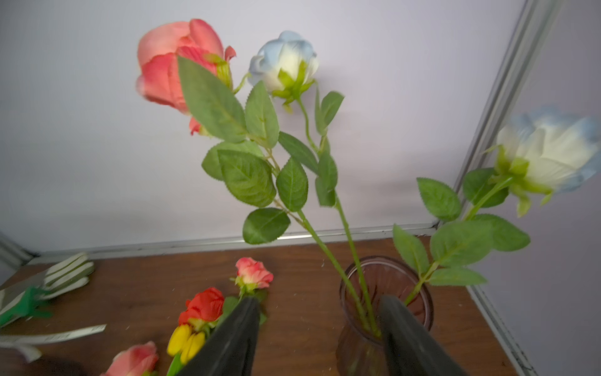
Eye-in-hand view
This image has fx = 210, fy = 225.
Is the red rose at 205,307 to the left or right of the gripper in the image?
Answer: left
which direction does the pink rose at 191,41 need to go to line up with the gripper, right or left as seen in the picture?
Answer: right
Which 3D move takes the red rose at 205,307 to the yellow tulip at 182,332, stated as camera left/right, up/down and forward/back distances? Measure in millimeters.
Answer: left 35 millimeters / down 34 millimeters / back 17 millimeters
